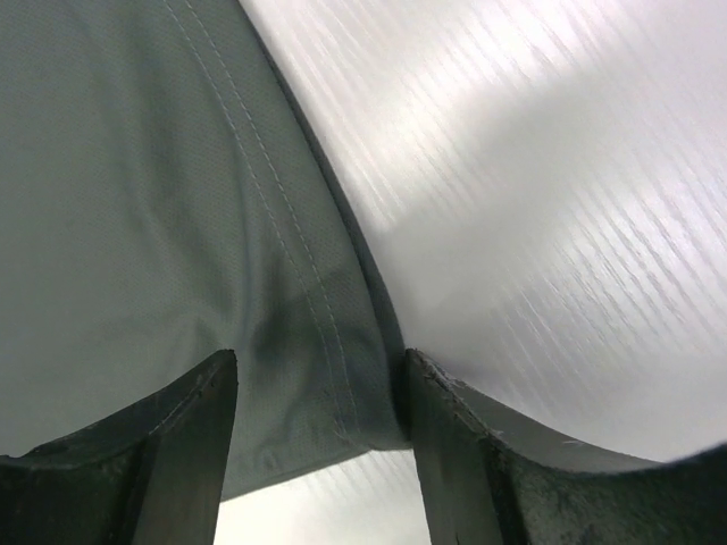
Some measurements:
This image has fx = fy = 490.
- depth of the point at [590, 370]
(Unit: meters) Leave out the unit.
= 0.142
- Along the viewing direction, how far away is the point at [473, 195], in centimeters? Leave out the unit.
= 13.7
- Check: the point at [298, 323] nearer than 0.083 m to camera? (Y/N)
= N
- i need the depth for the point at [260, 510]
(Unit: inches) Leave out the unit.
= 7.4
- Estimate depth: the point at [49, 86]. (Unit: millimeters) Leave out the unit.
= 166
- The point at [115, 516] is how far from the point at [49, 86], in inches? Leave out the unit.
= 6.4
